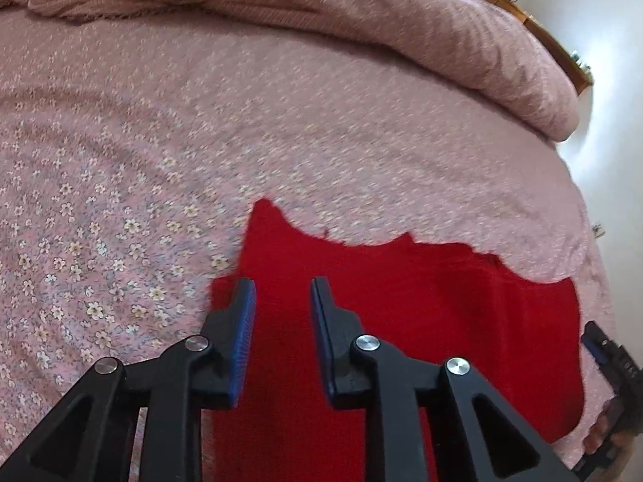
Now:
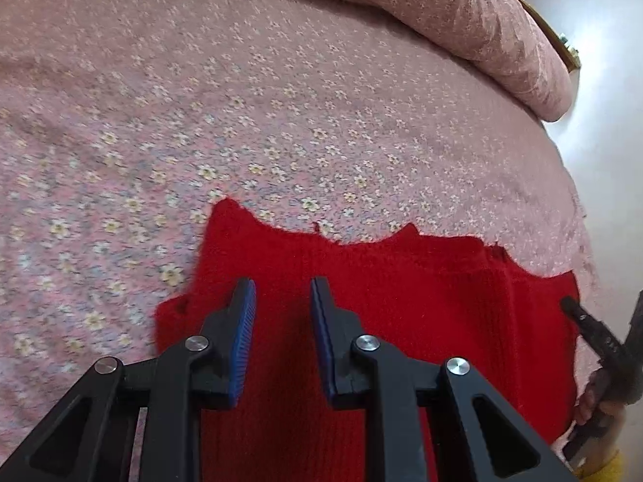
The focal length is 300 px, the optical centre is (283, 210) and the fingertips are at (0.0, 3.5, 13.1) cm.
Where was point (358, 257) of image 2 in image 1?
[360, 260]
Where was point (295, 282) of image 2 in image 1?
[302, 283]
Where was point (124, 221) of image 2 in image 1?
[183, 223]
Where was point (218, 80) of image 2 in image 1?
[253, 118]
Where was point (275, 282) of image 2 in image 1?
[287, 281]
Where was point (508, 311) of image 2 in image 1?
[497, 311]
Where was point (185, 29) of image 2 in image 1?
[223, 74]
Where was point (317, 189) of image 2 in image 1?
[331, 204]
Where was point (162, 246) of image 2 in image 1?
[213, 242]
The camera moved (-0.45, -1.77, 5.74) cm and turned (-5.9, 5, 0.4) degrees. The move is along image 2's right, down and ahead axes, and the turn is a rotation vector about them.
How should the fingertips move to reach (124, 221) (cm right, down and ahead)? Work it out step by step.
Match in image 1: (183, 223)
Lens distortion: too large to triangulate
Depth ≈ 14.9 cm
Right of the camera ≈ -8.8 cm
Down from the camera ≈ 0.6 cm
From the fingertips = (right, down, depth) - fingertips = (-8.8, 0.6, 14.9) - (0.0, 3.5, 13.1) = (-8.8, -2.9, 1.8) cm
Would the fingertips close on that exact spot? no
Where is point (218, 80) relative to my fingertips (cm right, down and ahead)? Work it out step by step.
Match in image 1: (253, 118)
Lens distortion: small
Corrected for the turn = (253, 118) rotated by (5.9, -5, -0.4) degrees = (224, 82)
Parallax in x = 224 - 218 = 6 px, too small to triangulate
Depth ≈ 21.8 cm
Right of the camera ≈ -5.1 cm
Down from the camera ≈ -10.3 cm
From the fingertips = (right, down, depth) - fingertips = (-5.1, -10.3, 21.8) - (0.0, 3.5, 13.1) = (-5.1, -13.8, 8.7) cm
Would the fingertips close on that exact spot? no
